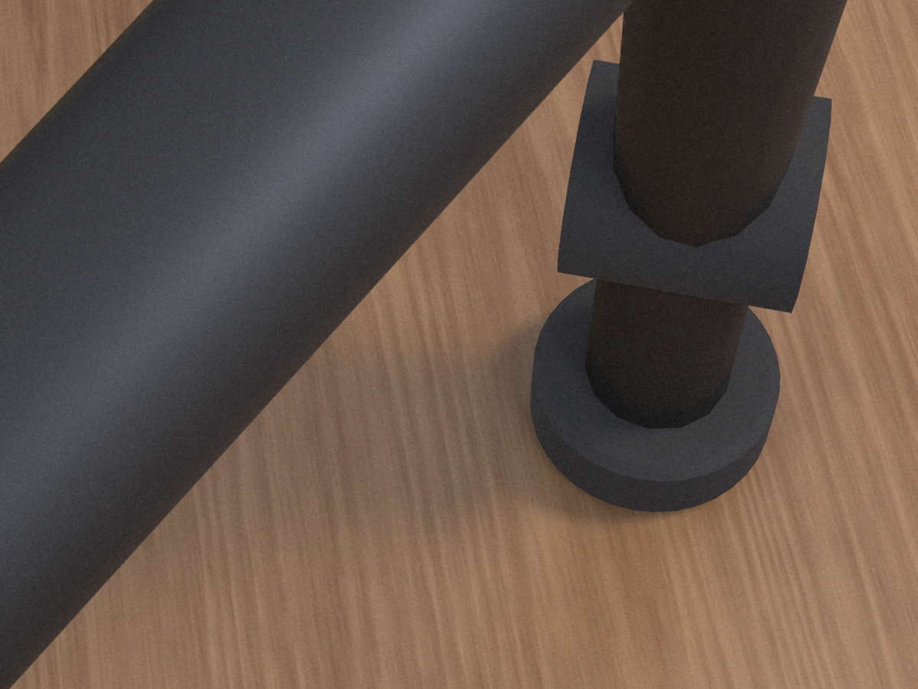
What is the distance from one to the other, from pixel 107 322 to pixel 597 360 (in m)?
0.489

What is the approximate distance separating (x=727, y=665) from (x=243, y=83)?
0.519m

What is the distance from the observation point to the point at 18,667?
32.0 cm

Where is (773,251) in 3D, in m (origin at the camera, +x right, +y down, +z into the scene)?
(0.103, -0.030, 0.666)

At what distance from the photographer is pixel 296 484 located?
816 mm

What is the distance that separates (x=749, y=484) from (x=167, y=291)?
544 mm

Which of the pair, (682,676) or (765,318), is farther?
(765,318)

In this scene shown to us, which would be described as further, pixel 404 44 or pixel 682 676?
pixel 682 676

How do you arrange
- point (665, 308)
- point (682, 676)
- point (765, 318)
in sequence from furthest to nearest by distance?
point (765, 318)
point (682, 676)
point (665, 308)

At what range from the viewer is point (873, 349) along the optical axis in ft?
2.797

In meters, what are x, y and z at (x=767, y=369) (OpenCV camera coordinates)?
(0.122, 0.010, 0.806)

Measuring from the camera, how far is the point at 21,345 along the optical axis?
0.300 metres

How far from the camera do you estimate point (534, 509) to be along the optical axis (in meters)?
0.812

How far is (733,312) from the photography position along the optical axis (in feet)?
2.395

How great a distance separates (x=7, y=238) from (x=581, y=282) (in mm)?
575

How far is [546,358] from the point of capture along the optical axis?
2.649 feet

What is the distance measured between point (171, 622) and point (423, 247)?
199mm

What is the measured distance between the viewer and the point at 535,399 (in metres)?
0.811

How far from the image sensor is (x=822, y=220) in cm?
88.6

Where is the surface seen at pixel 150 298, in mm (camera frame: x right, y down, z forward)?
(-46, -7, 303)

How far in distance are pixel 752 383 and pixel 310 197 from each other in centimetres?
51.5

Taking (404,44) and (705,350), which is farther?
(705,350)

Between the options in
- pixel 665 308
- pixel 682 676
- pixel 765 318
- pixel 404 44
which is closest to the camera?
pixel 404 44
